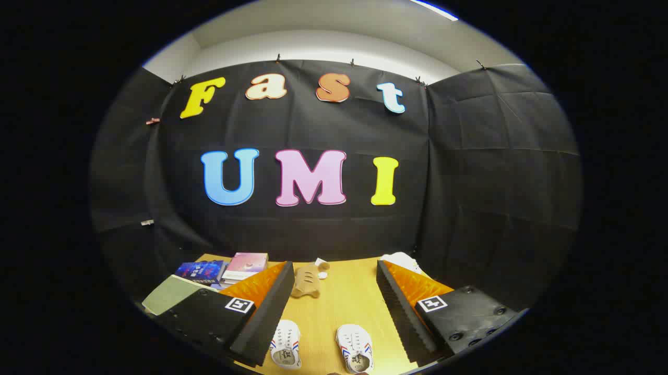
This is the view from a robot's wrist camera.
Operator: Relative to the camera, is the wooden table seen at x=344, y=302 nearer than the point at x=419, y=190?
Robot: yep
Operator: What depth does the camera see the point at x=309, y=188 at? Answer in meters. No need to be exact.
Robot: 0.84
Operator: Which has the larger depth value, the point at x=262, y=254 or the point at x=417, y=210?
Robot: point at x=417, y=210
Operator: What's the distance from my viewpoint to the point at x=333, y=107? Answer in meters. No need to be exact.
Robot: 0.82
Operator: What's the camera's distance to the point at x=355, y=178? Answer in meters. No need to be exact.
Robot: 0.89
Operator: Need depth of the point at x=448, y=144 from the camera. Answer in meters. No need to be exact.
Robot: 0.85
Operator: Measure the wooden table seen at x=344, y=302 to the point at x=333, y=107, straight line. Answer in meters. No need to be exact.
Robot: 1.03
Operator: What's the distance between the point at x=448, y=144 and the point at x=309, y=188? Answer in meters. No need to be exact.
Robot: 0.88
